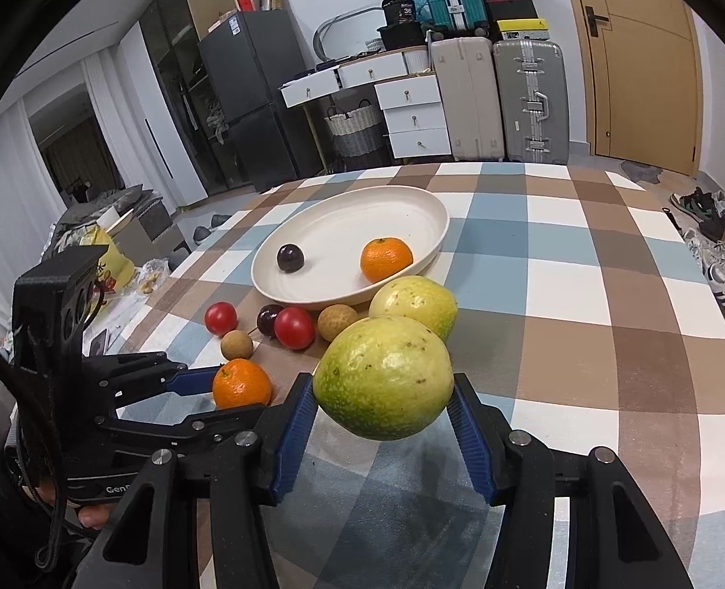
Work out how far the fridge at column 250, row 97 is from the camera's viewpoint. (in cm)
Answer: About 188 cm.
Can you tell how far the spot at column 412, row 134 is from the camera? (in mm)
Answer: It's roughly 1655 mm from the lens.
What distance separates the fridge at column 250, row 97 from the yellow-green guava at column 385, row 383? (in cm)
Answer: It comes to 257 cm.
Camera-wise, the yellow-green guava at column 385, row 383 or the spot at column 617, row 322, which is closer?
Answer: It looks like the yellow-green guava at column 385, row 383 is nearer.
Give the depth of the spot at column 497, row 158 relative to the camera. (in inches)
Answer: Maybe 59 in.
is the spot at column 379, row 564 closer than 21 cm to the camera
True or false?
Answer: True.
